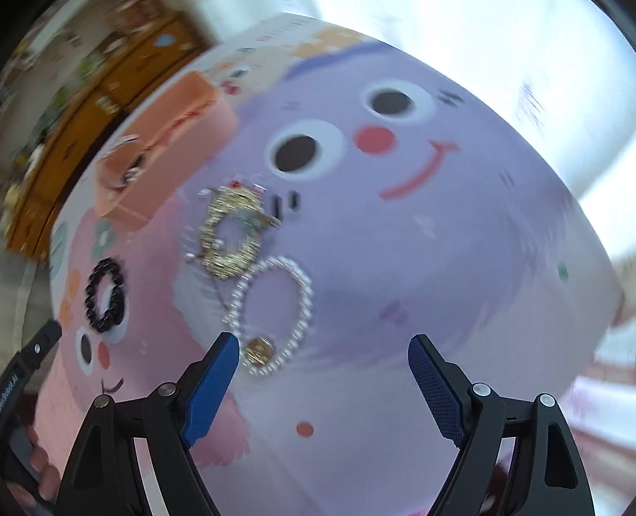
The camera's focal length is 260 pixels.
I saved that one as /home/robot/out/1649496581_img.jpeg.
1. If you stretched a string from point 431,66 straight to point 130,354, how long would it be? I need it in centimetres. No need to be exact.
44
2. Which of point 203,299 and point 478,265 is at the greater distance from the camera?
point 203,299
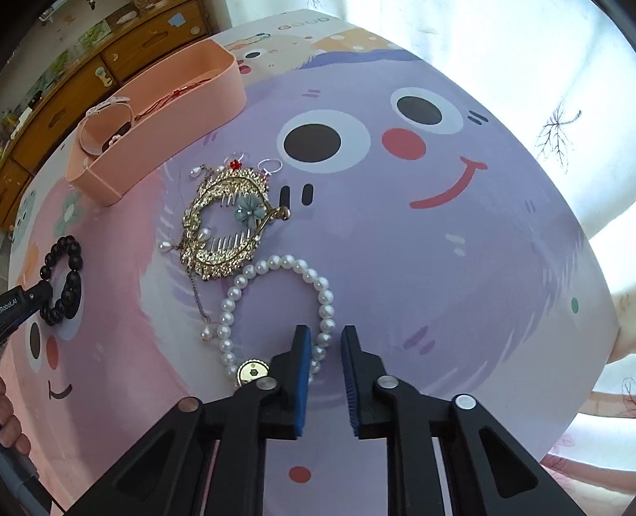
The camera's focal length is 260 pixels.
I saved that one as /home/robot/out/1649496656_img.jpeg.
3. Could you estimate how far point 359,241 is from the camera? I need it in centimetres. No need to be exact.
15
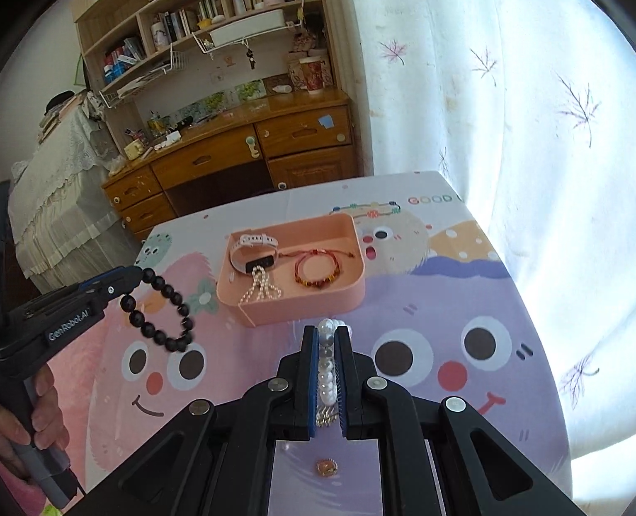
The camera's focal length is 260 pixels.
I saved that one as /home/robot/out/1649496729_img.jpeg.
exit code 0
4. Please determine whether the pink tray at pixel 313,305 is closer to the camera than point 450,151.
yes
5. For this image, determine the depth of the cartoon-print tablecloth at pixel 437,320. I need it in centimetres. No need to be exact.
26
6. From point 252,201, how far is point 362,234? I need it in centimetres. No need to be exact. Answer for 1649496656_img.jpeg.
7
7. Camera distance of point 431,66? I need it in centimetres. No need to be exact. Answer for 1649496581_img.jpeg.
20
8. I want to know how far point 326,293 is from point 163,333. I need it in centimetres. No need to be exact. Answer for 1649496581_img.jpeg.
15
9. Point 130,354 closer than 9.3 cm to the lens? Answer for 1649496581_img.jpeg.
no
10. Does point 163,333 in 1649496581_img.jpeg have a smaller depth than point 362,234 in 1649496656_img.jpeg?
no
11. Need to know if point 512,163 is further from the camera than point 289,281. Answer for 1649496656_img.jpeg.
yes
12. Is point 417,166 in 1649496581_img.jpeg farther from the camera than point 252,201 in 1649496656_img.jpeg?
yes
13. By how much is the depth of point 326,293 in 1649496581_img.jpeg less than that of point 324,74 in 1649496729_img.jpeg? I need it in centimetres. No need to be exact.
77
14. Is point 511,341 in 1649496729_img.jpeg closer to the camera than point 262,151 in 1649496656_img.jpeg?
no
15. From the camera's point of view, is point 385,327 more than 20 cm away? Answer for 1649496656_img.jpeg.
no
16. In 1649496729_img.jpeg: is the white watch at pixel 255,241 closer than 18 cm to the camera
no
